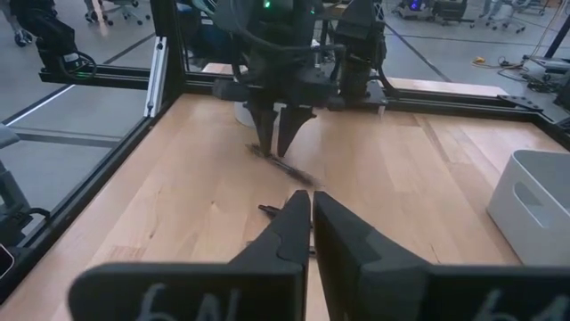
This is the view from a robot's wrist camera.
In the left-right direction, how far is the white bin at pixel (529, 206) from the fingers? right by 251 millimeters
Along the gripper's pointing direction, would the white bin at pixel (529, 206) lie beyond a 400 millimeters advance? no
